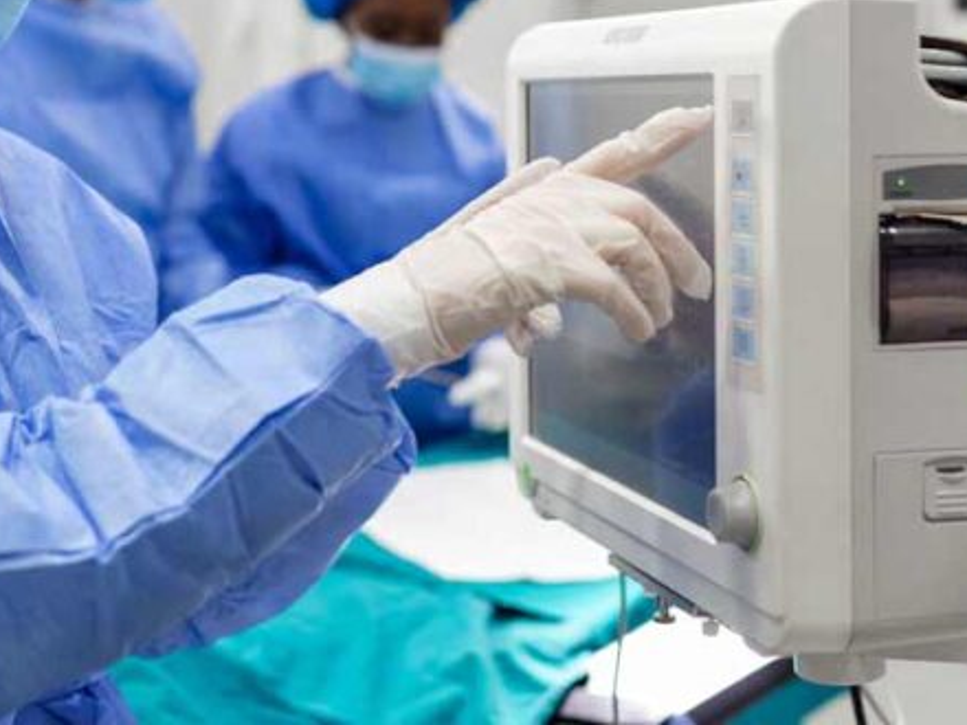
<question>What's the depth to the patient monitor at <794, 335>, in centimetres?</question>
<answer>Around 96.3 centimetres.</answer>
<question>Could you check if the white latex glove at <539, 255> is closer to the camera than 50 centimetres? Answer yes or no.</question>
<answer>No.</answer>
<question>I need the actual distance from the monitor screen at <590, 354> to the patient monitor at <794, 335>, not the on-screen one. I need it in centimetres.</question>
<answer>Around 24.0 centimetres.</answer>
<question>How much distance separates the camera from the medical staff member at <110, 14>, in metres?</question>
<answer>Around 2.228 metres.</answer>
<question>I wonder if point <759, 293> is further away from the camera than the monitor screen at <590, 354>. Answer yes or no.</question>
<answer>No.</answer>
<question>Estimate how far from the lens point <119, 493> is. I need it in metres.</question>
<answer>Around 0.900 metres.</answer>
